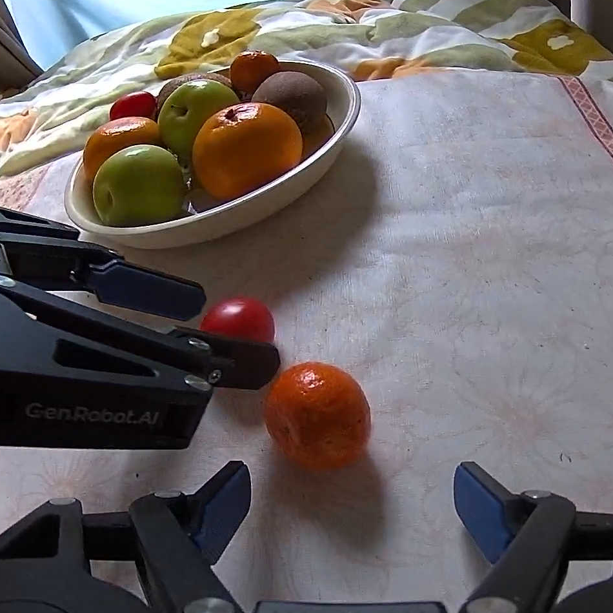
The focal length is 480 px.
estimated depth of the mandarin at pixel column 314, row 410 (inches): 6.3
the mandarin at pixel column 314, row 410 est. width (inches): 1.5
